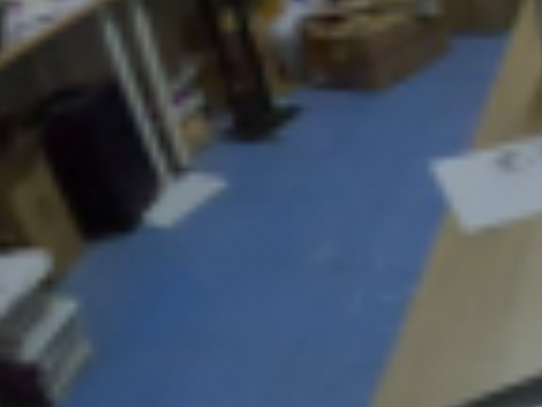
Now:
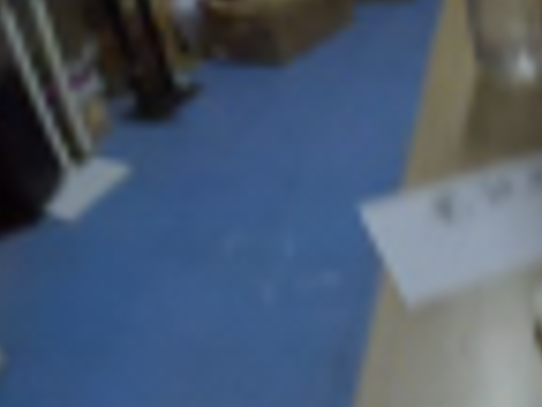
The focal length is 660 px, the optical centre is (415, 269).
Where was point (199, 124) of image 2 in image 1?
[296, 144]
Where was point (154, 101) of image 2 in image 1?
[252, 121]
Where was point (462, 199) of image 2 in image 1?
[523, 155]
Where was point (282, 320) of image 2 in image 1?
[367, 326]
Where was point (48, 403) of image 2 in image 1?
[133, 393]
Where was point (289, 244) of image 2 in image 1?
[379, 257]
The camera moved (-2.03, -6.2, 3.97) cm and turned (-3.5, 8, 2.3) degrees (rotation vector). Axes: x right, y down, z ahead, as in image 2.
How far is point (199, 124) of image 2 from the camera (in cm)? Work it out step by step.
Match in image 1: (296, 144)
Lens distortion: too large to triangulate
Depth: about 217.4 cm
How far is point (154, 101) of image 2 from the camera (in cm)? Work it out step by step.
Match in image 1: (252, 121)
Lens distortion: too large to triangulate
Depth: about 224.9 cm
